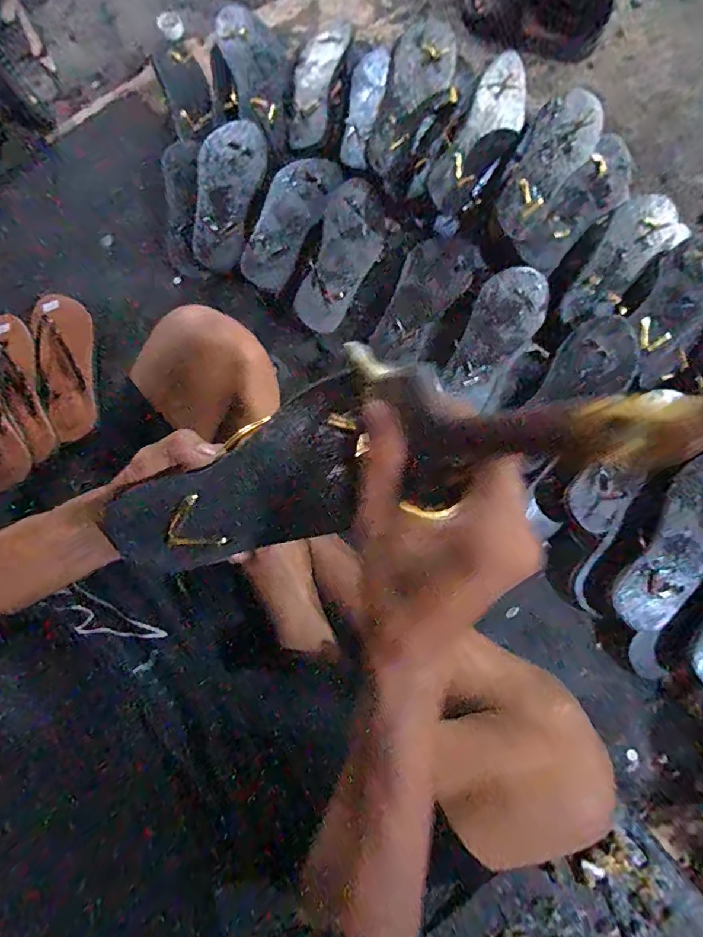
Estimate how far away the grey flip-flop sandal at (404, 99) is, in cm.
69.8
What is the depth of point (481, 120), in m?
0.681
